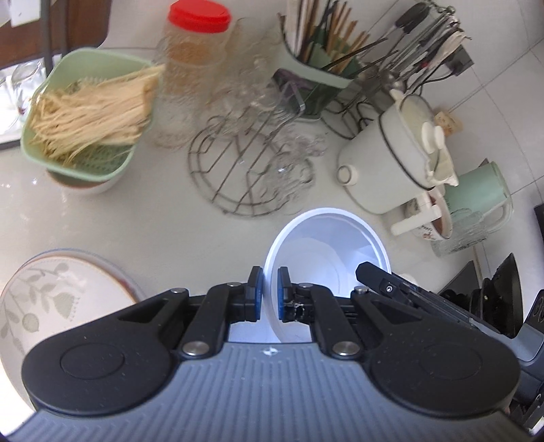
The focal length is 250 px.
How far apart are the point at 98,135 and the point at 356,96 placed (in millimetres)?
540

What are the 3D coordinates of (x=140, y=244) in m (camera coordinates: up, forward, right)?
(-0.036, 0.278, -0.158)

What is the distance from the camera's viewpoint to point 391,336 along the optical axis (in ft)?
0.202

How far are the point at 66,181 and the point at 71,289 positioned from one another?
0.112 metres

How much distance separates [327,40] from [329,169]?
246mm

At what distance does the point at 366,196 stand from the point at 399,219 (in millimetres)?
149

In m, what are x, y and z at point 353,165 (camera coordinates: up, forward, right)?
(0.092, 0.453, 0.152)

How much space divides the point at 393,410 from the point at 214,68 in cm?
30.5

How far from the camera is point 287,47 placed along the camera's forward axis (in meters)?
0.334

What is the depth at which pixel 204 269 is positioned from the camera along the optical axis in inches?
12.00

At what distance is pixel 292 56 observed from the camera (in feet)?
1.116

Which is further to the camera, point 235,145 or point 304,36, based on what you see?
point 235,145

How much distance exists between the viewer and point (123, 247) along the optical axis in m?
0.266

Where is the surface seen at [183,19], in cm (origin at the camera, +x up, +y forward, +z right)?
(25.7, 24.8, -11.7)

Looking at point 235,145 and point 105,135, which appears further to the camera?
point 235,145

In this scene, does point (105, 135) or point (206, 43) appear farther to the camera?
point (206, 43)

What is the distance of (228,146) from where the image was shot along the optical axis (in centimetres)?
39.1

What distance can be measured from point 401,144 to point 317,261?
0.274 metres

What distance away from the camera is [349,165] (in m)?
0.447

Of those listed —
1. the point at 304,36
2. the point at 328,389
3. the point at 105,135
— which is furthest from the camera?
the point at 304,36

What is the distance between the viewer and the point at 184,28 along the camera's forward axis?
0.837 ft

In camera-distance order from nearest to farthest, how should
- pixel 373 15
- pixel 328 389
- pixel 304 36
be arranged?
pixel 328 389 < pixel 304 36 < pixel 373 15

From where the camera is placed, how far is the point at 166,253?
290mm
